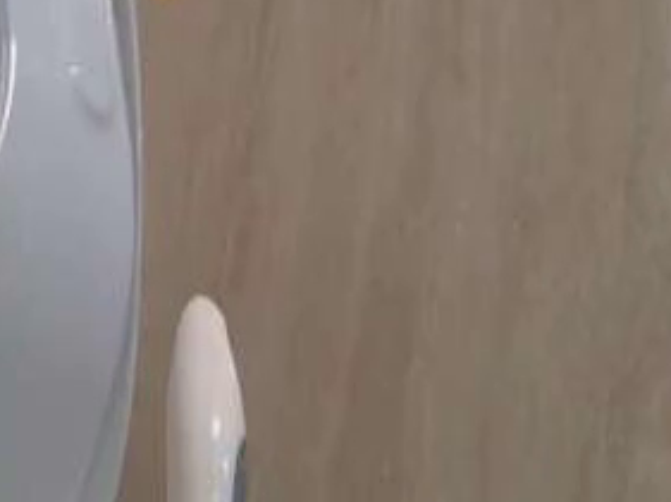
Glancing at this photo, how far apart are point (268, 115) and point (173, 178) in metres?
0.109

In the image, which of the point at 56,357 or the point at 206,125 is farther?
the point at 206,125

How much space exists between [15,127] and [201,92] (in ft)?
1.735

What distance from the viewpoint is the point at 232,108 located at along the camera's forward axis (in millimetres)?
782

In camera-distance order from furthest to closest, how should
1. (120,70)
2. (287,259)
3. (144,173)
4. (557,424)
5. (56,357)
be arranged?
1. (144,173)
2. (287,259)
3. (557,424)
4. (120,70)
5. (56,357)

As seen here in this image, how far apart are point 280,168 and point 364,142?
0.265 ft

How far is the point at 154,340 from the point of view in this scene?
744 mm

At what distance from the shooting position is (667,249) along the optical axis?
2.002 feet

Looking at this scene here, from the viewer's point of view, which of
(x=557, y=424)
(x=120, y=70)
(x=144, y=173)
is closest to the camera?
(x=120, y=70)

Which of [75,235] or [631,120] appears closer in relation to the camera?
[75,235]

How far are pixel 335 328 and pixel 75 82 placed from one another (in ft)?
1.291

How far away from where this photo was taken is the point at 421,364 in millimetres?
652

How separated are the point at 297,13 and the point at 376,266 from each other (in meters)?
0.219

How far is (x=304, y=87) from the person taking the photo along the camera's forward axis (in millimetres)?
759

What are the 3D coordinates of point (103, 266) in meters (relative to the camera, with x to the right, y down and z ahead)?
(-0.100, 0.004, 0.321)

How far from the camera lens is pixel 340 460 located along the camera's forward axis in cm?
65.1

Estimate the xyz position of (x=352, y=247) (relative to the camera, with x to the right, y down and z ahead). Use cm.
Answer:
(1.0, -0.2, 70.0)

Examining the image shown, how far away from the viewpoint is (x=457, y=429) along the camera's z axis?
2.060 feet

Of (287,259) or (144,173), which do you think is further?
(144,173)

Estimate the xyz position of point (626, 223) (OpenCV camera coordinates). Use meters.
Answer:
(0.205, -0.012, 0.625)

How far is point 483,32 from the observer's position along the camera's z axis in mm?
704

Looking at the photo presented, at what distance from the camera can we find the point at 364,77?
73.8 cm

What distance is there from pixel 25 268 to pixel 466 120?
47.7 centimetres
